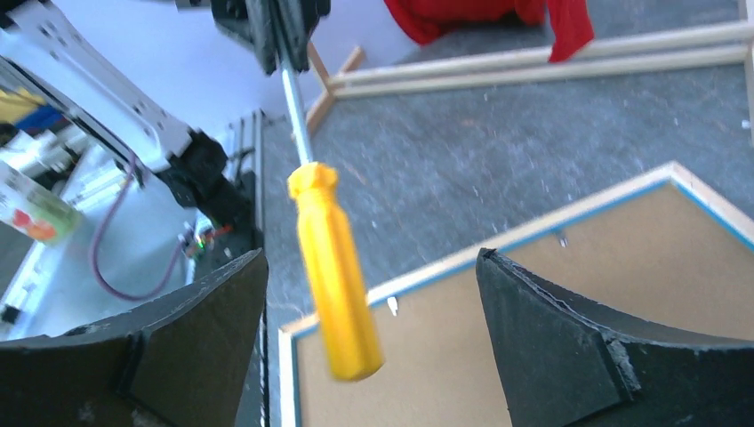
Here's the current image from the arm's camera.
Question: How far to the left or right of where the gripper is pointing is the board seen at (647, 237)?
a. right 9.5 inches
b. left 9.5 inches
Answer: a

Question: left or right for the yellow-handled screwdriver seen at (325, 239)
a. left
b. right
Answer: a

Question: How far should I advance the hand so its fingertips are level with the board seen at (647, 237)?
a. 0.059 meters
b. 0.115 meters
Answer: b

